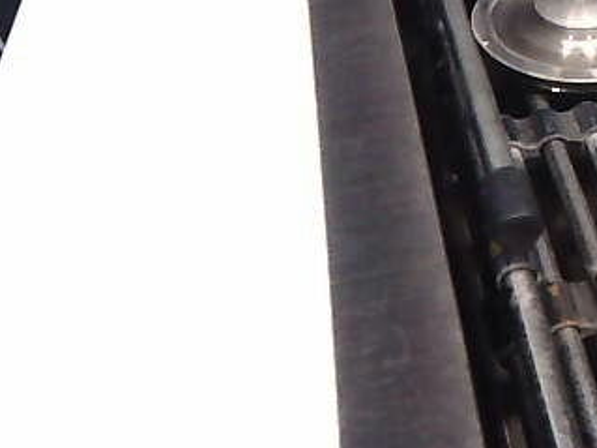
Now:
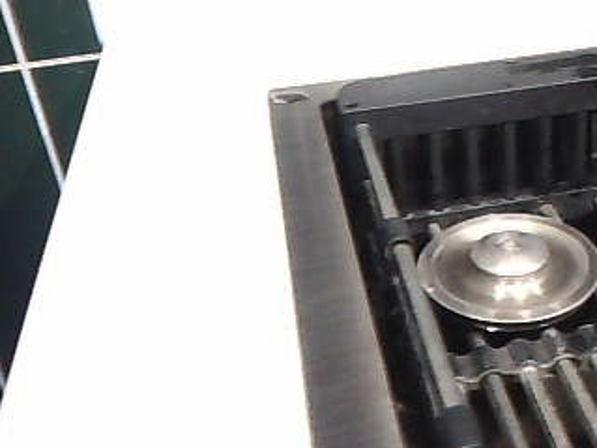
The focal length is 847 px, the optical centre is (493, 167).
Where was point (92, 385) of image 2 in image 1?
[72, 128]
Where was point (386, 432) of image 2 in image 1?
[418, 193]
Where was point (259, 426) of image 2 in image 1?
[264, 182]
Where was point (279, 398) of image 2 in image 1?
[290, 150]
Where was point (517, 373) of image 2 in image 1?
[584, 140]
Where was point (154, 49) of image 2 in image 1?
out of view
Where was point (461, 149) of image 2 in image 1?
out of view
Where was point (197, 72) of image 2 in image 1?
out of view
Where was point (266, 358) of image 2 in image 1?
[277, 105]
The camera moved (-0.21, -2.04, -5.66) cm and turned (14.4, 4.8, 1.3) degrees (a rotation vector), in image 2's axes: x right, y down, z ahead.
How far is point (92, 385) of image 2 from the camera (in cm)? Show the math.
Match in image 1: (72, 128)
Lens distortion: small
Corrected for the turn = (72, 128) rotated by (-14.4, -4.8, -1.3) degrees = (-30, 358)
Parallax in x = -30 - 92 = -122 px
Pixels from centre = -30 - 493 = -523 px
Depth = (focal length * move right - pixels from centre * move ahead) / parallax = (847 * (-0.21) - (-523) * (-5.66)) / (-122) = (-177.87 - 2960.18) / (-122) = -3138.05 / (-122) = 25.7 cm
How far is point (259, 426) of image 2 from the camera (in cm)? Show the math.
Match in image 1: (264, 182)
Lens distortion: small
Corrected for the turn = (264, 182) rotated by (-14.4, -4.8, -1.3) degrees = (178, 411)
Parallax in x = 178 - 259 = -81 px
Pixels from centre = 178 - 493 = -315 px
Depth = (focal length * move right - pixels from centre * move ahead) / parallax = (847 * (-0.21) - (-315) * (-5.66)) / (-81) = (-177.87 - 1782.9) / (-81) = -1960.77 / (-81) = 24.2 cm
